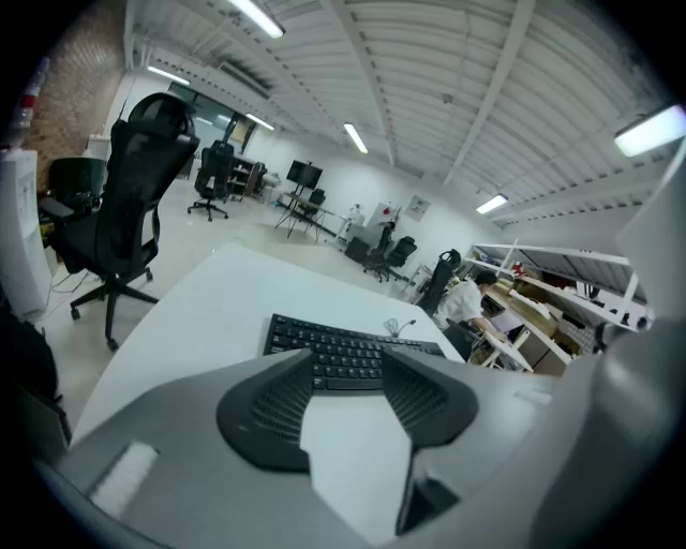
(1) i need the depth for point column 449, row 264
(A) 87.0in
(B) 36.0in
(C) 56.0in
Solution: C
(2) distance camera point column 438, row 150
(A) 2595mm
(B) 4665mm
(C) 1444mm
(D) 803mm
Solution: A
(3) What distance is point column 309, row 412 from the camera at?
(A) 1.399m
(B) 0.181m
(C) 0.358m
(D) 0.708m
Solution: B
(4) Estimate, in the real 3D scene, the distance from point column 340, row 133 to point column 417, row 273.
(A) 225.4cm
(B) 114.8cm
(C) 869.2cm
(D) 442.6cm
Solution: D
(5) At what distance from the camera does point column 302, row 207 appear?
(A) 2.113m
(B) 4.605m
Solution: B
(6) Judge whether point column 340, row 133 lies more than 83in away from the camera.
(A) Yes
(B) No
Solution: A
